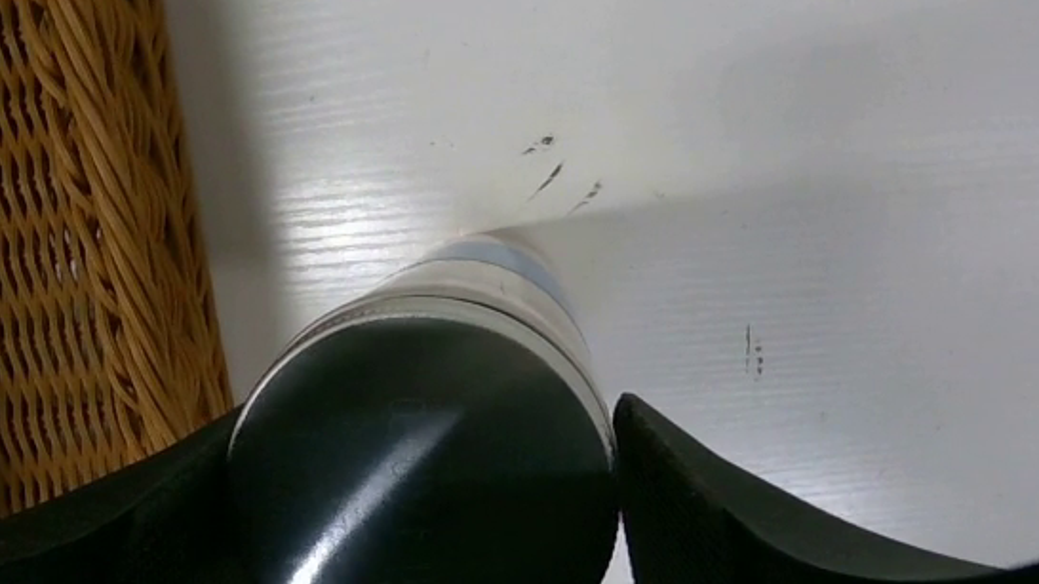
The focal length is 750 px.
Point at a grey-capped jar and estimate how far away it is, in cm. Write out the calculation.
Pixel: (423, 508)
Opposite edges: (246, 535), (608, 411)
Size in pixels = √((608 - 246)² + (535 - 411)²) = 383 px
Physical size ≈ 5.5 cm
Depth = focal length × physical size / size in pixels = 750 × 5.5 / 383 = 10.8 cm
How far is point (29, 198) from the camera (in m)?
0.248
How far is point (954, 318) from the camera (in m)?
0.241
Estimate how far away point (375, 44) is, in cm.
23.9
